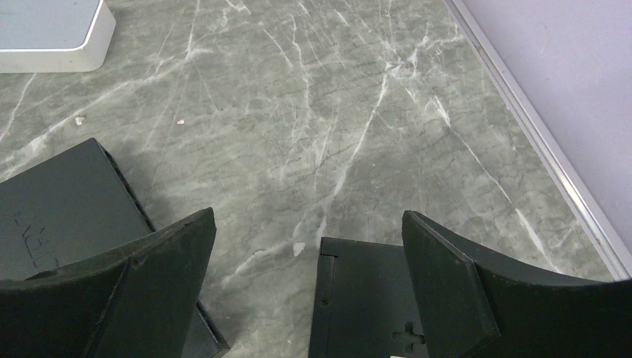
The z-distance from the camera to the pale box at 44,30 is 25.7 centimetres.
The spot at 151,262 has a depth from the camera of 9.3 centimetres.
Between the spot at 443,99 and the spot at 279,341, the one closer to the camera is the spot at 279,341.
